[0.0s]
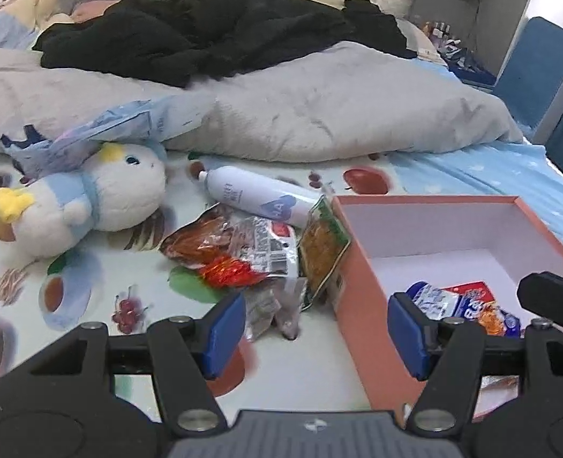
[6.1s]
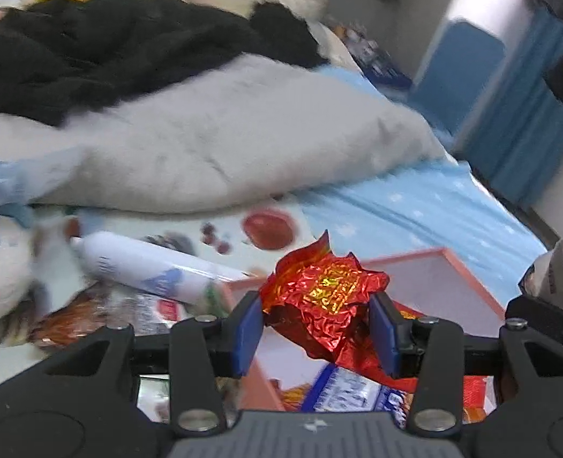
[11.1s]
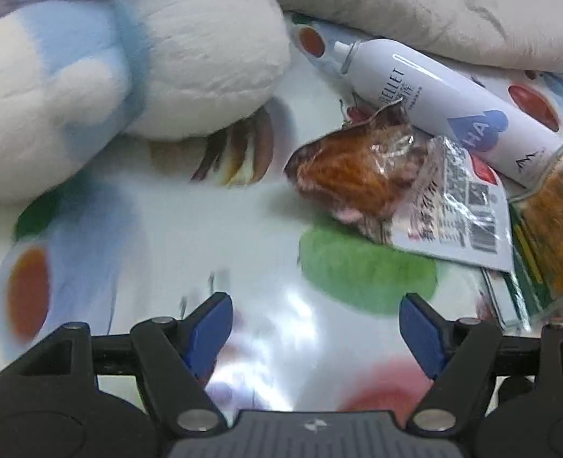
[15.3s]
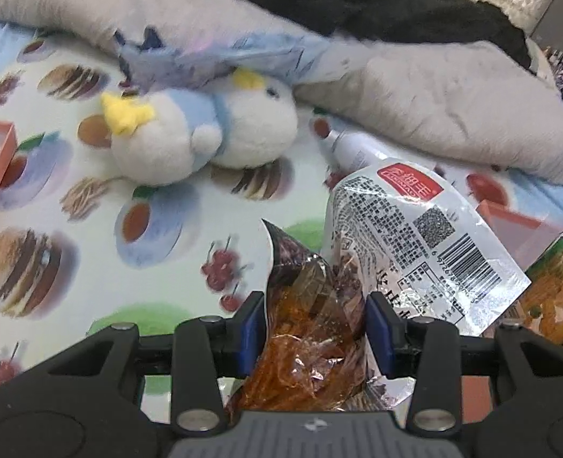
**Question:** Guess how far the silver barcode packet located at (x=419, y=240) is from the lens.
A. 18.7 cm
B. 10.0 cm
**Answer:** A

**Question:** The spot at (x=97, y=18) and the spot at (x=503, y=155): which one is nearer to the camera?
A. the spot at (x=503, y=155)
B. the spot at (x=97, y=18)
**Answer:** B

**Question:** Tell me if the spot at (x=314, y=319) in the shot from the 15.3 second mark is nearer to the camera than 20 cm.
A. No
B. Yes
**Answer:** B

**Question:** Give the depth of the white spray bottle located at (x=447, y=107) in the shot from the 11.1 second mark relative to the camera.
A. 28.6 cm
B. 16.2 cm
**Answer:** A

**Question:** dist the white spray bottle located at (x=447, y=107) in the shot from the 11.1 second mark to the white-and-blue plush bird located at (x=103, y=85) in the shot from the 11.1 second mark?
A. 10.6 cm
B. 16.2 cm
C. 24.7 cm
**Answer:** C

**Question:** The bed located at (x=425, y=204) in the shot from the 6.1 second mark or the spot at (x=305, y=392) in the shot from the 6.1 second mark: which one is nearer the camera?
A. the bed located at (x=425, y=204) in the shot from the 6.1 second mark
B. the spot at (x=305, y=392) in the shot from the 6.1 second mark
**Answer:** B

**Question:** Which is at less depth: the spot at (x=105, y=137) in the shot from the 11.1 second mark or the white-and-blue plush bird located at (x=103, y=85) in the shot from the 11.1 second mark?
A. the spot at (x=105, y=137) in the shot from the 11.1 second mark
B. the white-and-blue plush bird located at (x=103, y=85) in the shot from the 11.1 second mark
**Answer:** B

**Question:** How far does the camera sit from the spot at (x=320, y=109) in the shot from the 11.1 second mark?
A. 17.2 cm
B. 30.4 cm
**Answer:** B

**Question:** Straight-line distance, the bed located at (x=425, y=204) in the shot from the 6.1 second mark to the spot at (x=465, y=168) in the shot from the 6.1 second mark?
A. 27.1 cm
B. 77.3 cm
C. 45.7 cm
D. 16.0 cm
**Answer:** A

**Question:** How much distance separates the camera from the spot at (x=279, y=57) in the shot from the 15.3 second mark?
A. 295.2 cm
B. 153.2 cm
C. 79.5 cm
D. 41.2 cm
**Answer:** D

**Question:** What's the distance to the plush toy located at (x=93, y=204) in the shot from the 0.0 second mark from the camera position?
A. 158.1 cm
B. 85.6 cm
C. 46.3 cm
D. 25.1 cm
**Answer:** C

